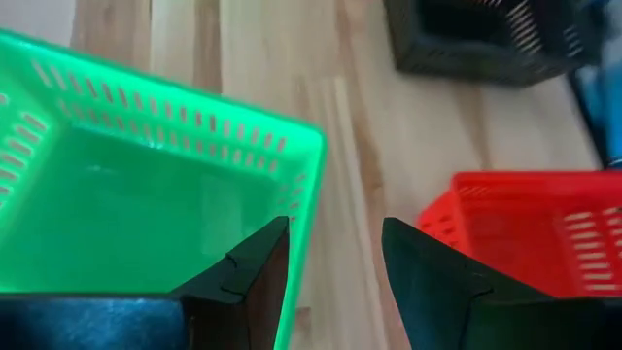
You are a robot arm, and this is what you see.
> Someone sees this photo directly on a screen. Which half, left or right, should they look at to find the part of the red basket located at (x=532, y=223)?
right
> If the green basket located at (x=152, y=169) were pushed a little toward the left edge of the frame, would it get farther from the centre?
yes
> Which side edge of the frame is the red basket located at (x=532, y=223) closest to: right or left?
right
